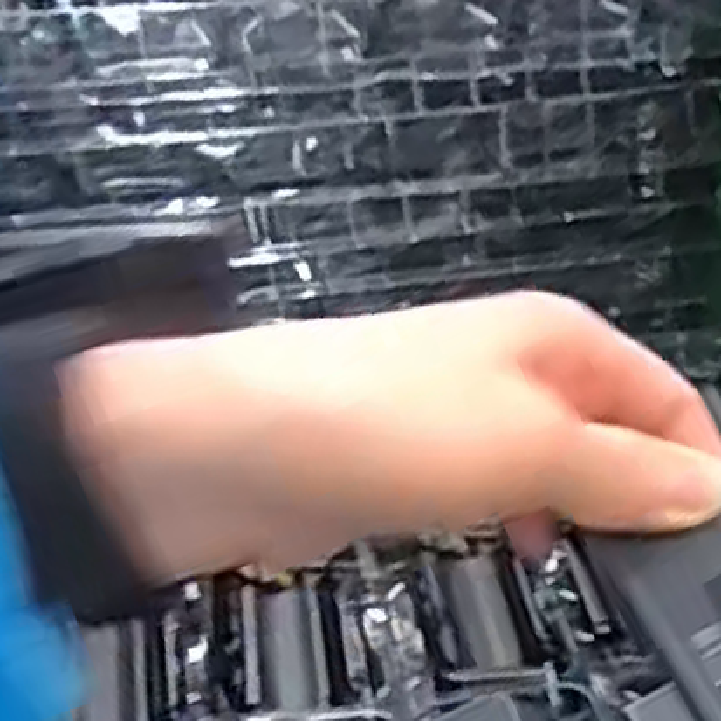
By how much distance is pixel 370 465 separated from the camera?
10.16 inches

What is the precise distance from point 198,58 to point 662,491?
330mm

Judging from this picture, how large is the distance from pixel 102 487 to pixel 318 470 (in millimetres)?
40

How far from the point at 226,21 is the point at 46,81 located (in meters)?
0.073

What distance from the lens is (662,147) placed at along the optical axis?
2.021 feet

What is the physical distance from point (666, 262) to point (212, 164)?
22.2 cm

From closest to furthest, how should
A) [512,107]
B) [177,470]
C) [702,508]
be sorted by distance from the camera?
[177,470]
[702,508]
[512,107]

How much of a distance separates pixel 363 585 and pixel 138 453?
0.713 feet

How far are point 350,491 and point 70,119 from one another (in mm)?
317

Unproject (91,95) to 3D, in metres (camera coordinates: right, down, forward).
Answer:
(-0.104, -0.103, 0.533)

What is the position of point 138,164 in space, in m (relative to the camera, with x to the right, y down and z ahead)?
(-0.091, -0.080, 0.561)

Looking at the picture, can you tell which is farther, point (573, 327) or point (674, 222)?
point (674, 222)

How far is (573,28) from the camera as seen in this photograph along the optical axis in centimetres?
56.3

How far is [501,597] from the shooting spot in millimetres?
445

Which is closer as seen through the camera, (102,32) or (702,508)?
(702,508)

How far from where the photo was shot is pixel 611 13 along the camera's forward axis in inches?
22.41

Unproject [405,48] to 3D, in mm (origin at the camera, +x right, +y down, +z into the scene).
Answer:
(19, -131, 563)

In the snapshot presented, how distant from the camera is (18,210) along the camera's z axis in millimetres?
574

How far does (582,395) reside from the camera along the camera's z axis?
0.276 meters

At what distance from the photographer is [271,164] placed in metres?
0.567

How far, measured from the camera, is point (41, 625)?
262 millimetres

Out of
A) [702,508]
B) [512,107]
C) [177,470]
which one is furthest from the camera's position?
[512,107]

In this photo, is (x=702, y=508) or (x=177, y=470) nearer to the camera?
(x=177, y=470)
